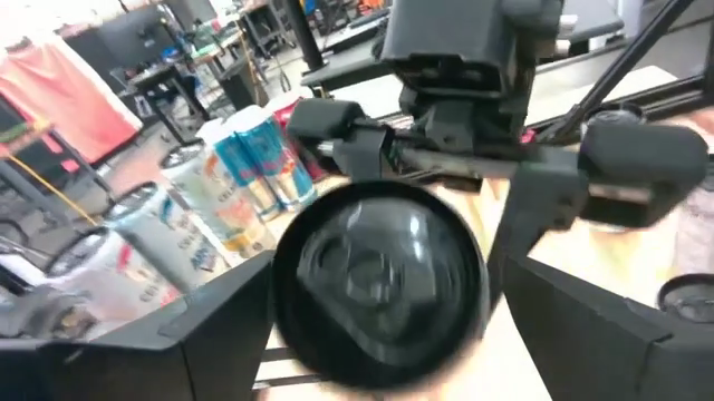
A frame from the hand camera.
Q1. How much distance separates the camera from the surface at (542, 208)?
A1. 5.8 inches

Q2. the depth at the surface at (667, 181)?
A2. 5.1 inches

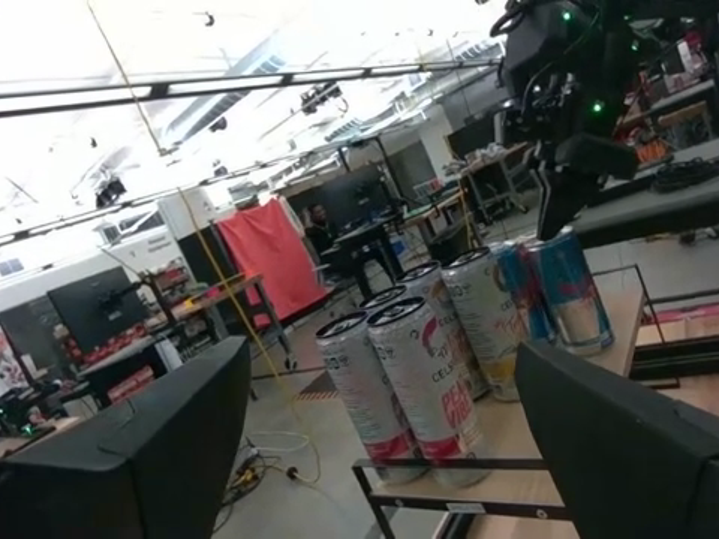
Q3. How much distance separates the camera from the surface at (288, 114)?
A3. 190.4 inches

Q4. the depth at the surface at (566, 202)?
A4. 19.2 inches

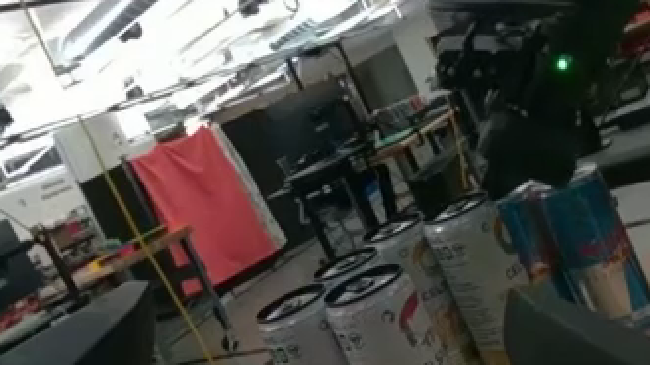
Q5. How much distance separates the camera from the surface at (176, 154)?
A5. 183.3 inches

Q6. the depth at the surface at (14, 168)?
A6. 179.2 inches

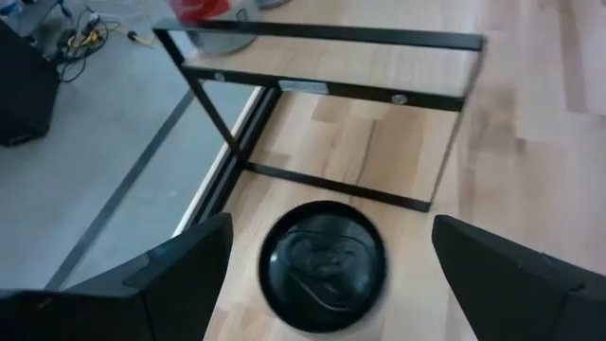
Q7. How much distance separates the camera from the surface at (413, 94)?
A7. 6.8 inches

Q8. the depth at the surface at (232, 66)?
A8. 8.5 inches

